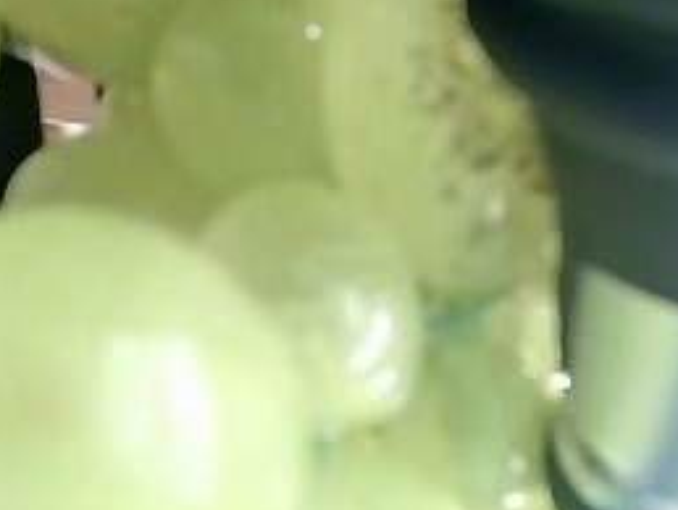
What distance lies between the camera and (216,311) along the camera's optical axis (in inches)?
2.84

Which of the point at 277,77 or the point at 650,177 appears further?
the point at 277,77

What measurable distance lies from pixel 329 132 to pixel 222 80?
0.042 feet

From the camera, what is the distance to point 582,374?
0.259ft

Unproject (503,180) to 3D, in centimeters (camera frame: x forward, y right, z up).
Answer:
(7.9, 1.5, 0.7)

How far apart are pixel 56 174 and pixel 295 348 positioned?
0.117 ft

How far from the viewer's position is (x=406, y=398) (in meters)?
0.090

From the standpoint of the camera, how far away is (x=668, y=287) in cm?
6.7

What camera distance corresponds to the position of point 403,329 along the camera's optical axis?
82 millimetres

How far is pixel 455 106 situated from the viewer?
7.6cm

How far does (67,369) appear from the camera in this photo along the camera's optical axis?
6.5 cm

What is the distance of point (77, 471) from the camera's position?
6.4 centimetres

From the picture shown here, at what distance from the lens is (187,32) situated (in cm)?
8.5

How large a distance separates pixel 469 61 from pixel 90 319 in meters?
0.039

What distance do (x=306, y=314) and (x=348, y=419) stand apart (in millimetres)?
13

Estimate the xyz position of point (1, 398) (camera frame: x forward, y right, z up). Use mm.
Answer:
(65, -28, -12)

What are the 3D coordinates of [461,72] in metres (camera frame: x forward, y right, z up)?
(0.075, 0.010, 0.016)

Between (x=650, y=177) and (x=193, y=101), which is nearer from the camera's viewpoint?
(x=650, y=177)
